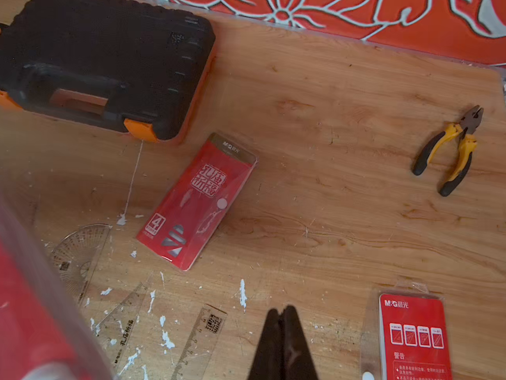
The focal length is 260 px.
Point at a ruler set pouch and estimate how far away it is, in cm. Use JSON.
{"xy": [185, 219], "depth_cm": 32.6}
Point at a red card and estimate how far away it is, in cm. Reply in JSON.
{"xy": [416, 375], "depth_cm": 28.3}
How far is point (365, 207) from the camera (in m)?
0.359
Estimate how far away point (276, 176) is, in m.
0.367
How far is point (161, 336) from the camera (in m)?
0.286
